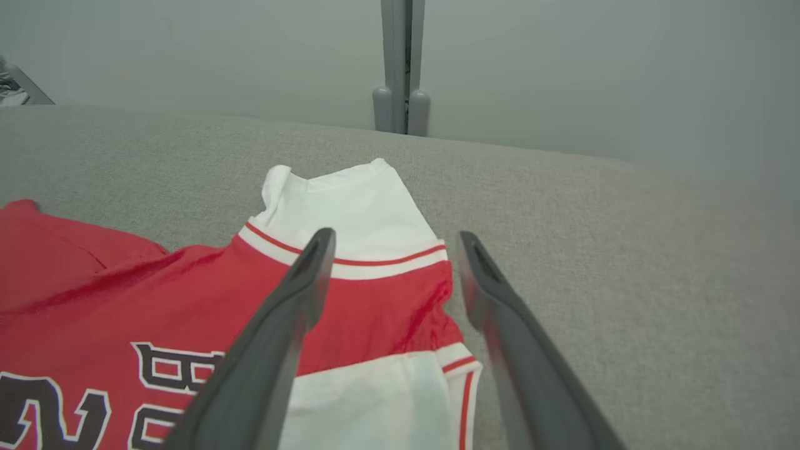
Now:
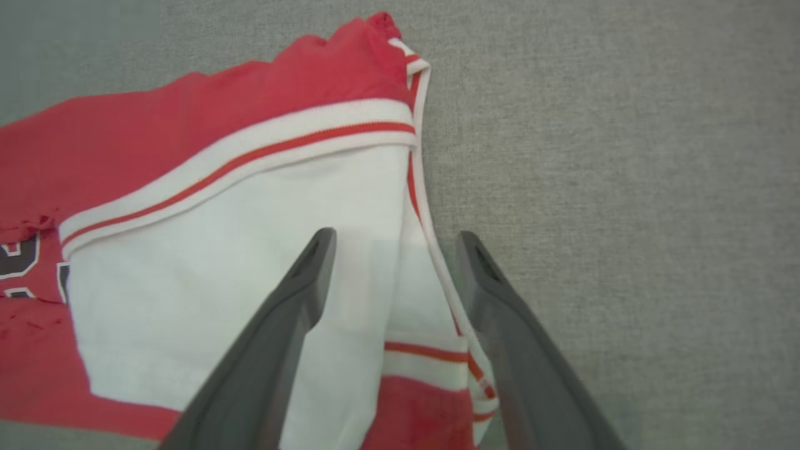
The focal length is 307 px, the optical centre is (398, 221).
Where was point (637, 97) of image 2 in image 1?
[628, 421]
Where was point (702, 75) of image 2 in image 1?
[672, 410]
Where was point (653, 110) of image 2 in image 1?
[639, 435]
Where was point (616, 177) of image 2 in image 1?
out of view
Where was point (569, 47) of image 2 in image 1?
[581, 367]
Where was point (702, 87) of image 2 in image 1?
[672, 419]
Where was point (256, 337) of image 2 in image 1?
on the gripper
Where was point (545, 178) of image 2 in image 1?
out of view
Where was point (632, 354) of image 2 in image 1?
out of view
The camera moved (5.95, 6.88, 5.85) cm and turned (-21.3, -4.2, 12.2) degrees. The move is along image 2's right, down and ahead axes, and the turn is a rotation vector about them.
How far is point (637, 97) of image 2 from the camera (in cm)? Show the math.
Same point in image 1: (628, 421)
Lens distortion: too large to triangulate
Depth ≈ 12.4 cm
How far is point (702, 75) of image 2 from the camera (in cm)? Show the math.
Same point in image 1: (672, 410)
Lens distortion: too large to triangulate
Depth ≈ 12.3 cm
